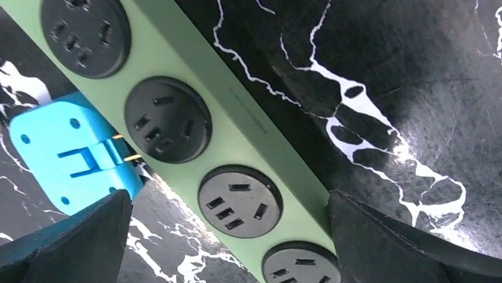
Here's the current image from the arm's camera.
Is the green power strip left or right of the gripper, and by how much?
0.8 in left

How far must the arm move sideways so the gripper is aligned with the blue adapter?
3.2 in left

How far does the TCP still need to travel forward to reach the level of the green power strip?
1.0 in

